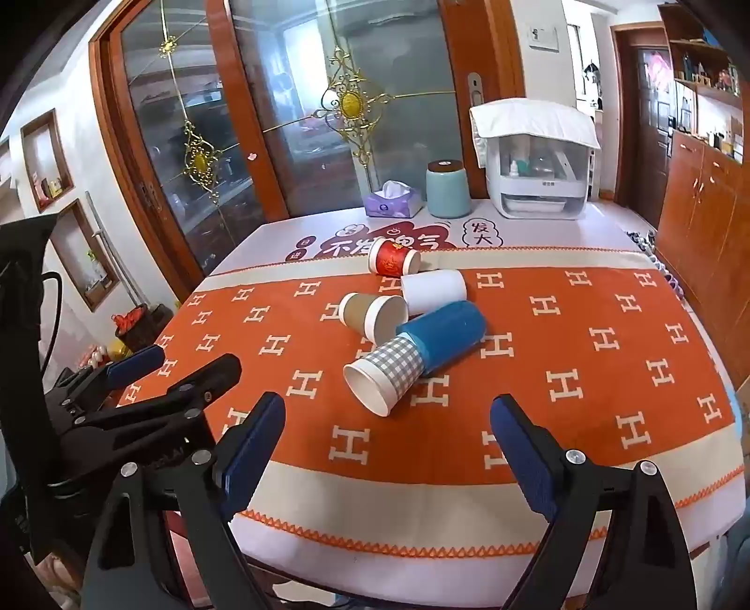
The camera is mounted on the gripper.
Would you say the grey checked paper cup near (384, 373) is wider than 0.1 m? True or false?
false
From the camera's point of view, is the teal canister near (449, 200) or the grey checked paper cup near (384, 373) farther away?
The teal canister is the farther one.
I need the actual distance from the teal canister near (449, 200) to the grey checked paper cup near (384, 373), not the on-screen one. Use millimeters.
Just about 523 mm.
